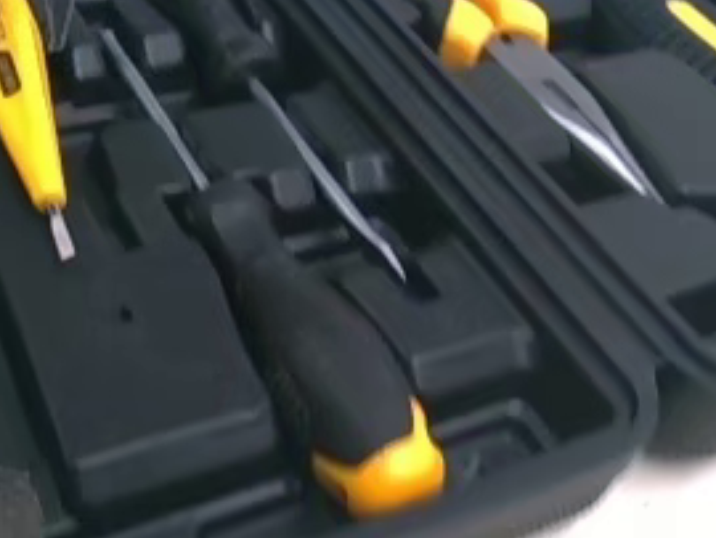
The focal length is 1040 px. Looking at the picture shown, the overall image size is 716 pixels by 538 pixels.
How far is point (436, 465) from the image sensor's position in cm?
18.2

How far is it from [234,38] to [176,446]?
0.407 ft

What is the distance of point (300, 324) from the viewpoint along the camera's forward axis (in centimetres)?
19.8

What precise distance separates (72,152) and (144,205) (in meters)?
0.030

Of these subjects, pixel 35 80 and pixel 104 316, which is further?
pixel 35 80

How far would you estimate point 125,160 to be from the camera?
9.20 inches

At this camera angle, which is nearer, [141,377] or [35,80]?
[141,377]

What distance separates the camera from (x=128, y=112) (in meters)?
0.261

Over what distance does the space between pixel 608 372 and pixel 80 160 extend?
126mm

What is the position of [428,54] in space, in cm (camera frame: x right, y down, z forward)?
(1.7, -5.3, 26.6)

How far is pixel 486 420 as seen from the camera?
0.210 meters

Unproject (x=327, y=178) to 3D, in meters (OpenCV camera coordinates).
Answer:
(-0.007, -0.020, 0.244)

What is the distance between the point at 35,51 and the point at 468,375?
0.120 m

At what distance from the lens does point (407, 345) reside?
20.7cm

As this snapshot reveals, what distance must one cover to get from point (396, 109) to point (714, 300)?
8.6cm

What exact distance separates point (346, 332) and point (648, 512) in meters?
0.074

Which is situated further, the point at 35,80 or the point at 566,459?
the point at 35,80

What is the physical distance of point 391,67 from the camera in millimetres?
266

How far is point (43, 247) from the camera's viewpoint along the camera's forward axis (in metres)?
0.208

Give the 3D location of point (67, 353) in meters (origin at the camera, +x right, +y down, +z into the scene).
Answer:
(-0.053, 0.016, 0.190)

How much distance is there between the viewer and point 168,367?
192 mm
